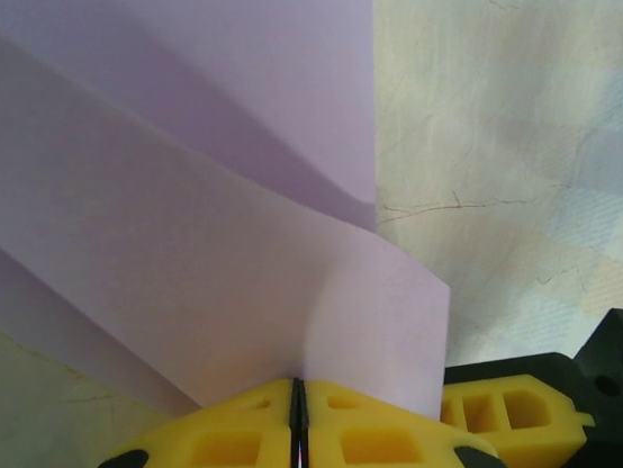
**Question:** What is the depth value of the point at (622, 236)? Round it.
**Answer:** Approx. 32 centimetres

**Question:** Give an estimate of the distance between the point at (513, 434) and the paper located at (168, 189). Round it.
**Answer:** Approx. 11 centimetres

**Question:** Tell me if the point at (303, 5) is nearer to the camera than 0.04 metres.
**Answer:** No

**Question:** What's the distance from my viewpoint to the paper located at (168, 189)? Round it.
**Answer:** Approx. 7 centimetres

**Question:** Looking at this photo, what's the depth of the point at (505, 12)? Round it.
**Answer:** Approx. 11 centimetres

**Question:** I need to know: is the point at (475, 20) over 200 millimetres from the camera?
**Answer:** No

